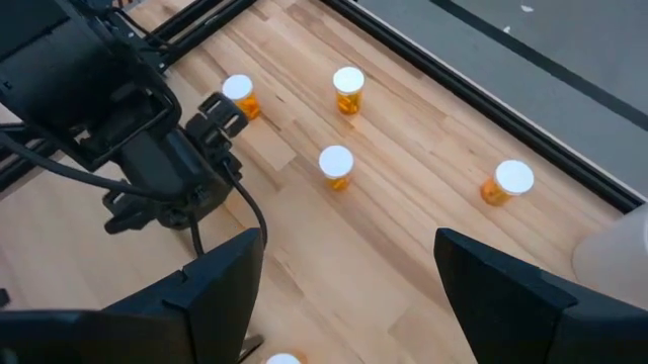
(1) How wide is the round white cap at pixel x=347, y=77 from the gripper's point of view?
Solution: About 4 cm.
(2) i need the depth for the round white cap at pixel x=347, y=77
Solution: About 48 cm.
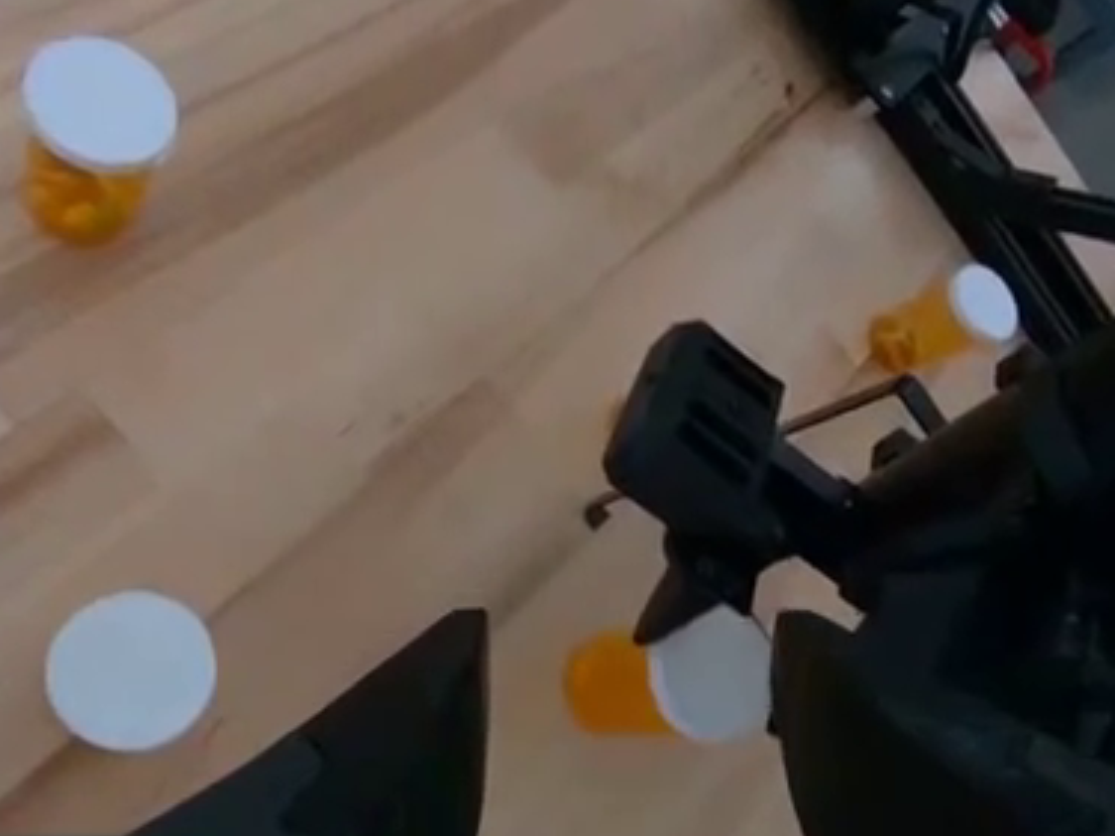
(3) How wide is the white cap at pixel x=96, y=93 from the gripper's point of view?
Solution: About 5 cm.
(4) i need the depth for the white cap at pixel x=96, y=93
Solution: About 31 cm.
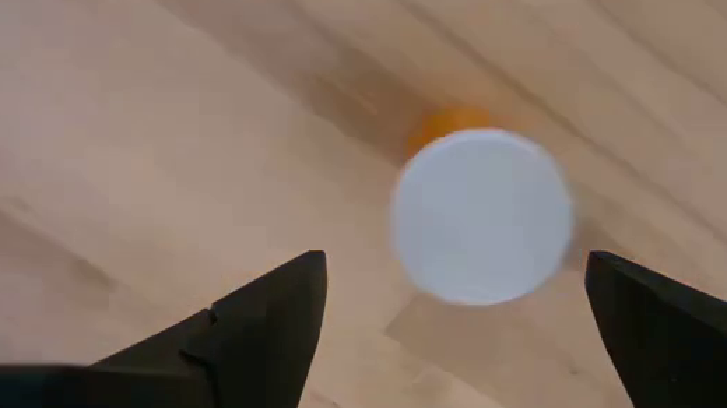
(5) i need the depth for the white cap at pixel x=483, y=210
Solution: About 11 cm.
